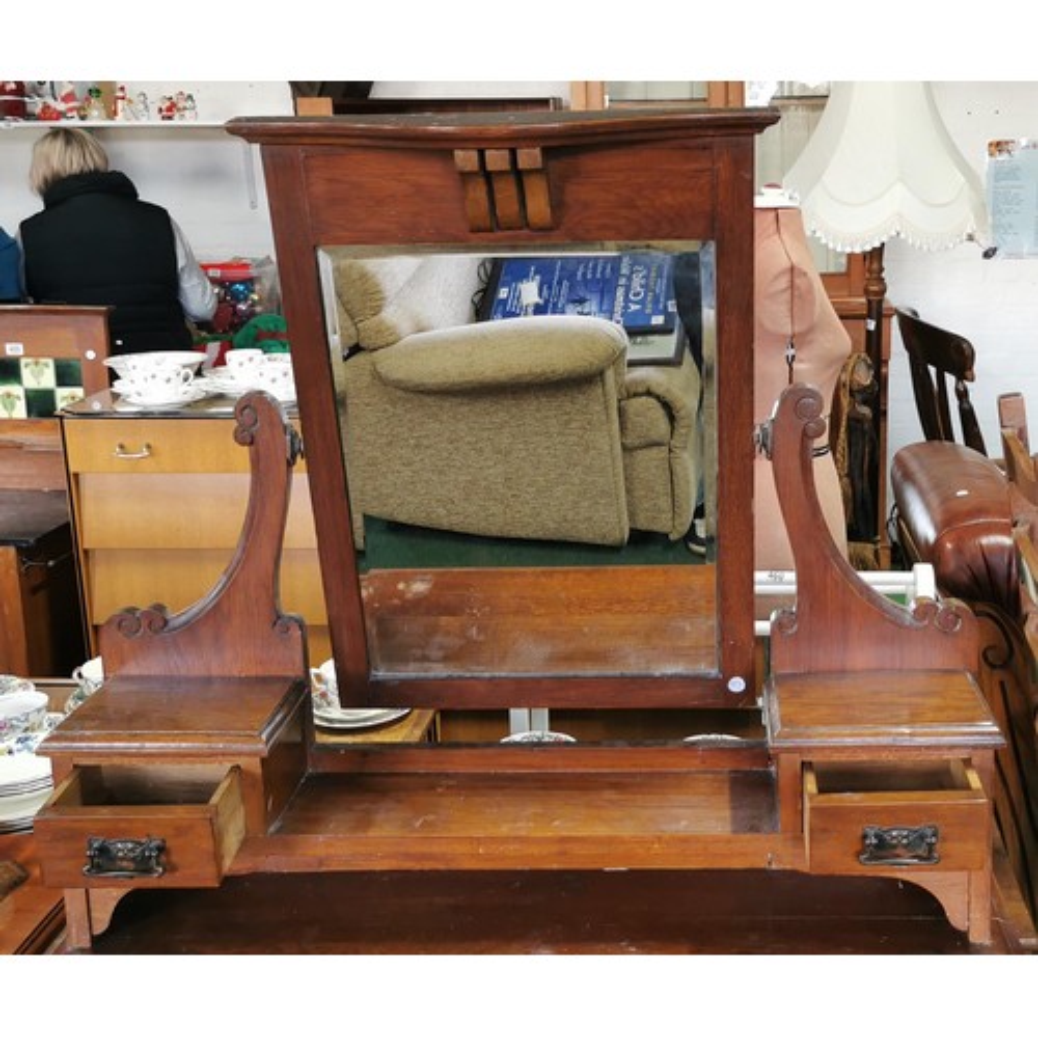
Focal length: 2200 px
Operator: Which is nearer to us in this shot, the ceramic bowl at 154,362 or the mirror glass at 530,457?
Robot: The mirror glass
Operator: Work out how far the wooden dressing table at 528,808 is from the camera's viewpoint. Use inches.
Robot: 101.6 in
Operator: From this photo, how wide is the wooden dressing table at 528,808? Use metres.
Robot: 0.987 m
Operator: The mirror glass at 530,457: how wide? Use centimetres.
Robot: 43.5 cm
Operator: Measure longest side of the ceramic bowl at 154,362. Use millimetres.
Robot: 197 mm
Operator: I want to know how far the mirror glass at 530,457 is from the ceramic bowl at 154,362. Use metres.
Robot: 1.984 m
